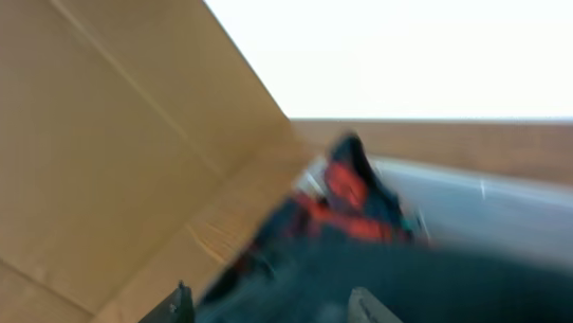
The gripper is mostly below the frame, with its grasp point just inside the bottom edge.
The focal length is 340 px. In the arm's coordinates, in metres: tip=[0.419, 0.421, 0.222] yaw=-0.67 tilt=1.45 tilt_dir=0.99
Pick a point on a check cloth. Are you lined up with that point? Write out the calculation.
Check cloth: at (343, 191)
Spot straight below the gripper: below the image
Offset right in the image: about 0.005 m
Offset up in the image: about 0.161 m
Image right, in the arm's axes = (cos(yaw), sin(yaw)) = (cos(-0.67), sin(-0.67)) = (0.784, -0.621)
Image up, in the arm's axes = (-sin(yaw), cos(yaw)) = (0.621, 0.784)
Move = offset right * image right + offset up * image up = 0.005 * (0.784, -0.621) + 0.161 * (0.621, 0.784) = (0.104, 0.123) m
Target = tip + move = (0.419, 0.421) + (0.104, 0.123) = (0.523, 0.544) m
Length of the move = sqrt(0.104^2 + 0.123^2) = 0.161 m
Lined up (within 0.02 m)? 0.161 >= 0.02, so no
